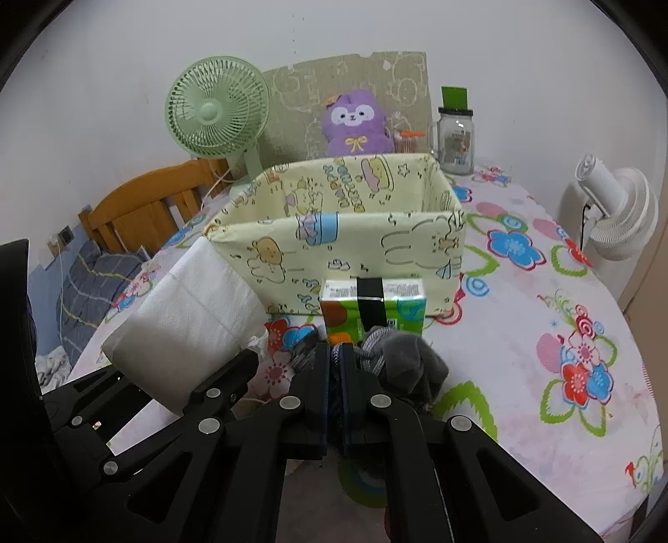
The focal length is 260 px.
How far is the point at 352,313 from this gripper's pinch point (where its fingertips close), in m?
0.050

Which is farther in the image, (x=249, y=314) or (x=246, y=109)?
(x=246, y=109)

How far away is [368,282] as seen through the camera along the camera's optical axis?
0.573ft

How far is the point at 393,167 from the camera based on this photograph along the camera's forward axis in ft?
0.844

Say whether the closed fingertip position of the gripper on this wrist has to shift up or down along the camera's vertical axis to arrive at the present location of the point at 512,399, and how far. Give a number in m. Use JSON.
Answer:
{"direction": "down", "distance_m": 0.044}

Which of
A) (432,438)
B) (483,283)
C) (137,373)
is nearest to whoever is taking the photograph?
(432,438)

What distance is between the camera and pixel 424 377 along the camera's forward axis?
0.417 ft

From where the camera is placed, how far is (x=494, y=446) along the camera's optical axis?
5.2 cm

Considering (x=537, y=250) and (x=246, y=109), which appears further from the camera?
(x=246, y=109)

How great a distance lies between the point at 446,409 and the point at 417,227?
0.121m

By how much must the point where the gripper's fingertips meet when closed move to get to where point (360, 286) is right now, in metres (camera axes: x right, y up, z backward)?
(0.018, 0.036, -0.045)

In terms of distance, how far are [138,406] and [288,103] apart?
660mm

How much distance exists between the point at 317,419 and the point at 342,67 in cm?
65.6

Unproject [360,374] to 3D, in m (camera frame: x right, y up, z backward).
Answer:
(0.011, -0.036, -0.099)

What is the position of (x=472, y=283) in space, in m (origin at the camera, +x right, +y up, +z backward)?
(0.137, 0.002, -0.225)

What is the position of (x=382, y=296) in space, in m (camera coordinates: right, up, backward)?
(0.032, -0.007, -0.165)

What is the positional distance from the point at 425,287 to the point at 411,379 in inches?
3.11

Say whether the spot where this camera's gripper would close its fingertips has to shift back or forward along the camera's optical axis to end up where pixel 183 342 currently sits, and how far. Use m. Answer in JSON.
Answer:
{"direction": "back", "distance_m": 0.022}

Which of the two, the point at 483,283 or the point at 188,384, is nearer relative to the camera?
the point at 188,384

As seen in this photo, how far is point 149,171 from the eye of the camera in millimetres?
643

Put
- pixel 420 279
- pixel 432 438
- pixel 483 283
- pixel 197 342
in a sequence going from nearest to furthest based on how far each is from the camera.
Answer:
1. pixel 432 438
2. pixel 197 342
3. pixel 420 279
4. pixel 483 283

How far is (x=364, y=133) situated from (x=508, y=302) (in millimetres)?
414

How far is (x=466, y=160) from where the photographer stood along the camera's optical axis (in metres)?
0.414

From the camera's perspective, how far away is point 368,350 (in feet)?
0.442

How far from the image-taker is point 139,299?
0.307 m

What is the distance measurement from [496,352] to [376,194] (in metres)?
0.210

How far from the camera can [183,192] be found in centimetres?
67.9
